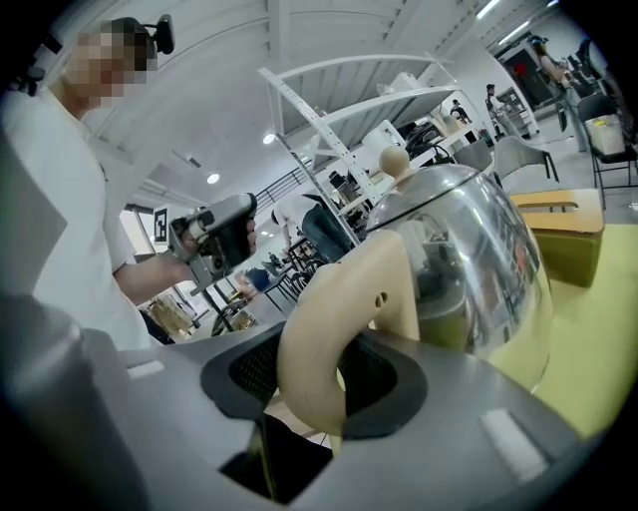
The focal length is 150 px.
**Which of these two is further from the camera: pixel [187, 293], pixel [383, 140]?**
Pixel [187, 293] is farther.

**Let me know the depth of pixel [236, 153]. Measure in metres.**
It's roughly 4.80 m from the lens.

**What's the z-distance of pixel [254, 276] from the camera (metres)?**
Maybe 2.55 m.

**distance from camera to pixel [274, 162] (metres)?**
Its depth is about 6.48 m.

